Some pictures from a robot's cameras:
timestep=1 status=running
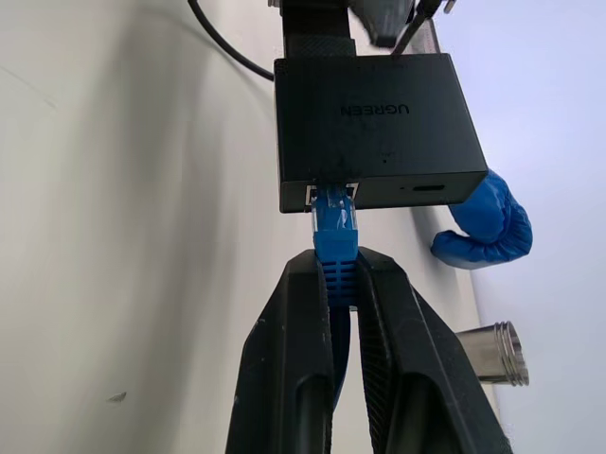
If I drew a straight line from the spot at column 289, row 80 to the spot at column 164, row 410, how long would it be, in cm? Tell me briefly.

I'd say 13.3 cm.

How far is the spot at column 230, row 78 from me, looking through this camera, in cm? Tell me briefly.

Roughly 26.6 cm.

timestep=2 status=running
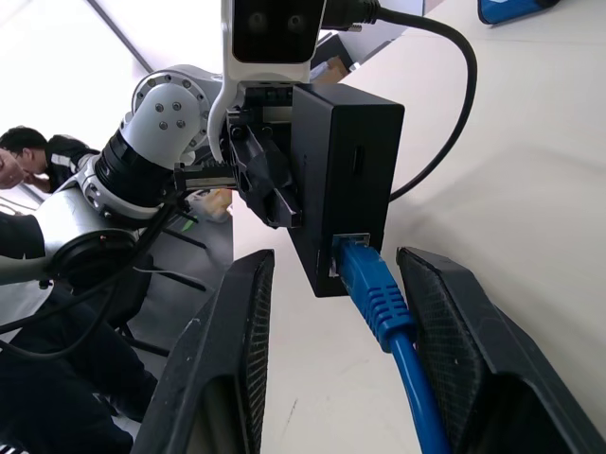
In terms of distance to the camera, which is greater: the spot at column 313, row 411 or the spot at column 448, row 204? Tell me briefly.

The farther one is the spot at column 448, row 204.

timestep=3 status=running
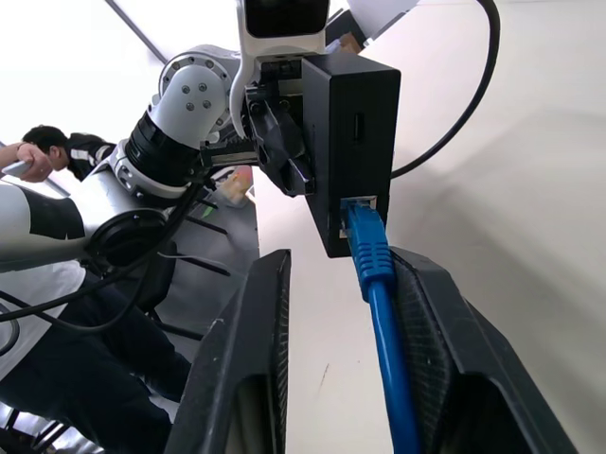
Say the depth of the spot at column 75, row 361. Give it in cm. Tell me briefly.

Roughly 87.1 cm from the viewpoint.

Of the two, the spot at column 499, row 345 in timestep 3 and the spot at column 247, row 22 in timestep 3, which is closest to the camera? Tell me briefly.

The spot at column 499, row 345 in timestep 3, by the look of it.

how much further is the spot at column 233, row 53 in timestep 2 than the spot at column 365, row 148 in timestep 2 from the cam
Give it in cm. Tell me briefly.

Something like 6.4 cm.

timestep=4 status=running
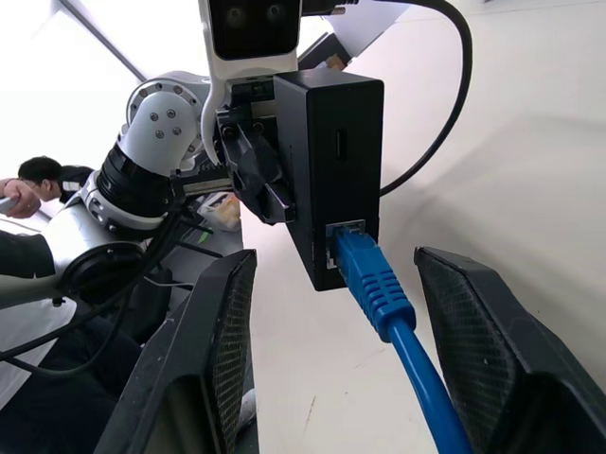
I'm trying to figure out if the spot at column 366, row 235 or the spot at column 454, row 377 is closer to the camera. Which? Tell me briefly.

The spot at column 454, row 377 is closer to the camera.

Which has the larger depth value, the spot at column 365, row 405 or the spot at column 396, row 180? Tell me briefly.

The spot at column 396, row 180 is farther.

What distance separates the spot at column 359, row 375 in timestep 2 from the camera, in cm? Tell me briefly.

Depth: 21.3 cm.

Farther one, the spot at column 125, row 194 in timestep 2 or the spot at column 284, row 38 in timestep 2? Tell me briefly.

I'd go with the spot at column 125, row 194 in timestep 2.

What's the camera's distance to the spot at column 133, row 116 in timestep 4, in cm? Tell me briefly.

The spot at column 133, row 116 in timestep 4 sits about 24.0 cm away.

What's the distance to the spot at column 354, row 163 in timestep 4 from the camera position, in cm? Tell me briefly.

The camera is 10.8 cm from the spot at column 354, row 163 in timestep 4.

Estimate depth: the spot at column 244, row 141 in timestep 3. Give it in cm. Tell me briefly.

24.0 cm or so.

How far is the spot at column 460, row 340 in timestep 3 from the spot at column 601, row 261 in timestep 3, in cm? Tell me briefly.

The distance is about 16.6 cm.

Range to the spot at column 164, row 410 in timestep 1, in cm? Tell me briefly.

14.7 cm or so.

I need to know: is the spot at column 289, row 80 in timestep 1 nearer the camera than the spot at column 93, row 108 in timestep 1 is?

yes

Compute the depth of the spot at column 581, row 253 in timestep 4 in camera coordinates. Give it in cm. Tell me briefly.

Around 17.6 cm.

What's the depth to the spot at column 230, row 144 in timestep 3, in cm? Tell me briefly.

Maybe 23.9 cm.

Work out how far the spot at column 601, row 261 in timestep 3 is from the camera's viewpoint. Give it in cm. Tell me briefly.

About 17.6 cm from the camera.

